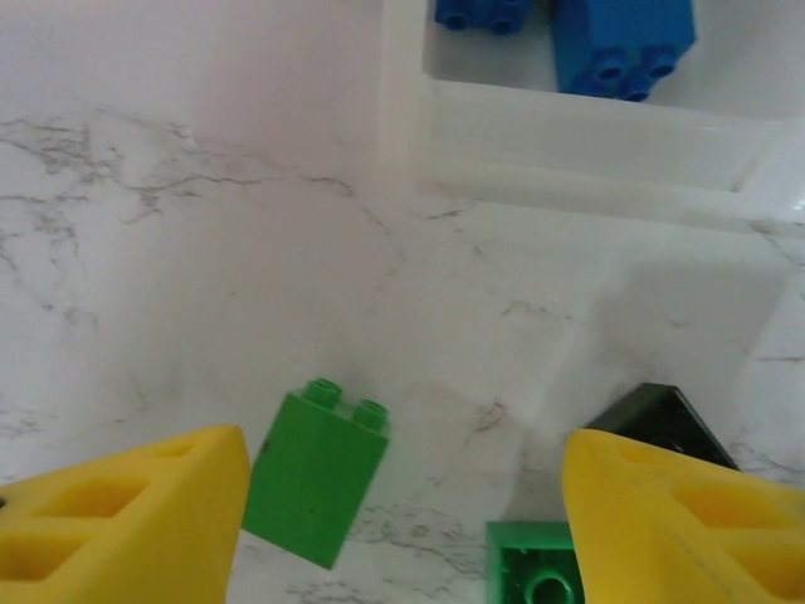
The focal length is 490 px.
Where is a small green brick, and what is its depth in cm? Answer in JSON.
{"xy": [315, 477], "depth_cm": 13.3}
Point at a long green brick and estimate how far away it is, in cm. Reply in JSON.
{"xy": [541, 574], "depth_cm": 14.1}
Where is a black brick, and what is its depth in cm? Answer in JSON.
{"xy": [654, 422], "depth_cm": 14.4}
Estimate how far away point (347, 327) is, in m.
0.169
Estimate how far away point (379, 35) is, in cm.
18.0
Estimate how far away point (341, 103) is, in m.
0.177
